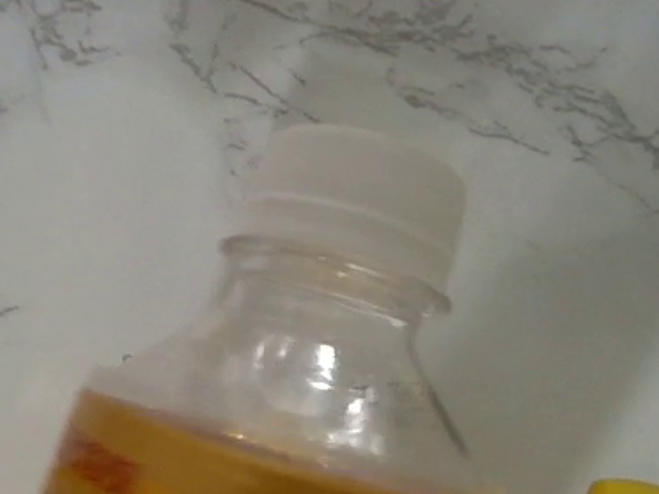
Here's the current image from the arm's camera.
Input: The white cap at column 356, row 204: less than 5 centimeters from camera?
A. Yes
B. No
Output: B. No
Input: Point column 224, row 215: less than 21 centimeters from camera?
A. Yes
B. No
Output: A. Yes
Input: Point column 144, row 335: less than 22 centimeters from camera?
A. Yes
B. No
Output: A. Yes
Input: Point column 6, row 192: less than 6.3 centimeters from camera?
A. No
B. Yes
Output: A. No
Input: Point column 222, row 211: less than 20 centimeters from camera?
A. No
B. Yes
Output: B. Yes
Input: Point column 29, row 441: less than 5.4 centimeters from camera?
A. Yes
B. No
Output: B. No
